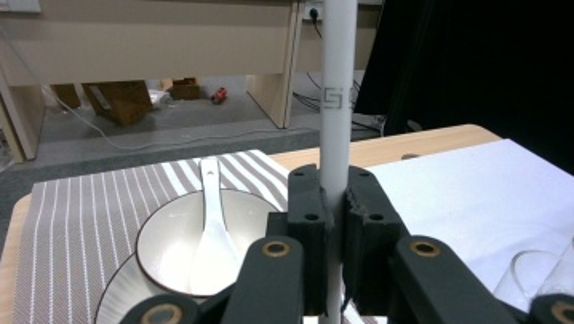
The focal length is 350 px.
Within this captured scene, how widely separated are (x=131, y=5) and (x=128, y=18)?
0.169 ft

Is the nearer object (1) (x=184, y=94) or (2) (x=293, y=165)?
(2) (x=293, y=165)

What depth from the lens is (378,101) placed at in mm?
1786

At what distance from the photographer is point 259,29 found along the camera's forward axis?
162.7 cm

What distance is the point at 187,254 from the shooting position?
297 millimetres

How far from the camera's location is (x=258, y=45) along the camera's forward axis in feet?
5.482

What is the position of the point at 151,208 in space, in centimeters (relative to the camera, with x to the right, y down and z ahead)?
(-15.2, 5.2, 39.2)

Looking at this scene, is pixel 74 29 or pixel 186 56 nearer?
pixel 74 29

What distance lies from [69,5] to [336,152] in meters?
1.527

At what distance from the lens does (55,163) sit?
1.503m

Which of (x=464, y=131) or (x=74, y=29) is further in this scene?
(x=74, y=29)

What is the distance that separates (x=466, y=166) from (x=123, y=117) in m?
1.705

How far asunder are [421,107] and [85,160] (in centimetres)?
157.0

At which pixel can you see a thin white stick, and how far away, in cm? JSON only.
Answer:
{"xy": [338, 98], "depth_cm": 8.7}

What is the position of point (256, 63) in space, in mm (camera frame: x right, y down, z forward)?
(-147, -488, 1724)

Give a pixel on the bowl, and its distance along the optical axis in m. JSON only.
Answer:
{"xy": [194, 243], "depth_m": 0.303}

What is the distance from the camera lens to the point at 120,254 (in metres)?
0.334

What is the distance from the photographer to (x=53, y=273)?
0.311 meters

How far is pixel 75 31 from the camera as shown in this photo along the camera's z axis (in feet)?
4.362
